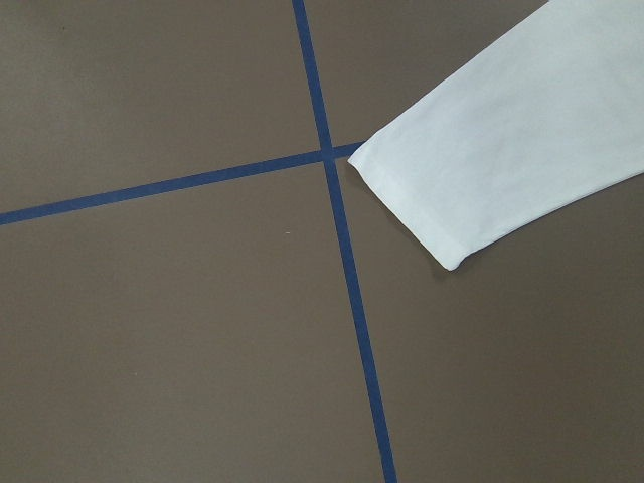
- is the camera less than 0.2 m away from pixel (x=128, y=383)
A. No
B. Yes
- A. No
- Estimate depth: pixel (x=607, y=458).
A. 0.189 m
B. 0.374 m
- B. 0.374 m
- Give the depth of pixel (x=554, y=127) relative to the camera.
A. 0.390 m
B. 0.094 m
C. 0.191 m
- A. 0.390 m
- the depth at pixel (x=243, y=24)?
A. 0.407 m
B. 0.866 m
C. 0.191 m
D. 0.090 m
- A. 0.407 m
